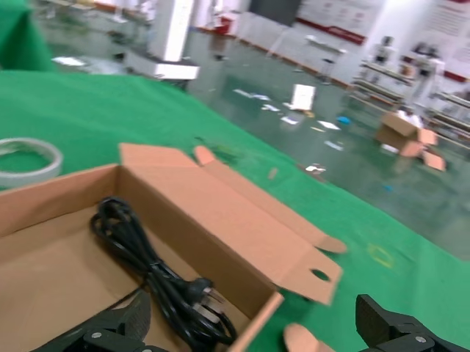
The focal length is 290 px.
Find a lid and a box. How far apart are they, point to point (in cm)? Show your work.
Lid: at (280, 253), depth ≈ 34.3 cm
Box: at (214, 226), depth ≈ 32.1 cm
Offset in the image plane ≈ 8.4 cm
Depth offset = 34.3 - 32.1 = 2.2 cm
Distance = √(offset in the image plane² + depth offset²) = √(8.4² + 2.2²) = 8.7 cm
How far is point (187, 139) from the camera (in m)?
0.583
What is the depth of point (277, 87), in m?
4.676
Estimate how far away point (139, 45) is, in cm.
326.4
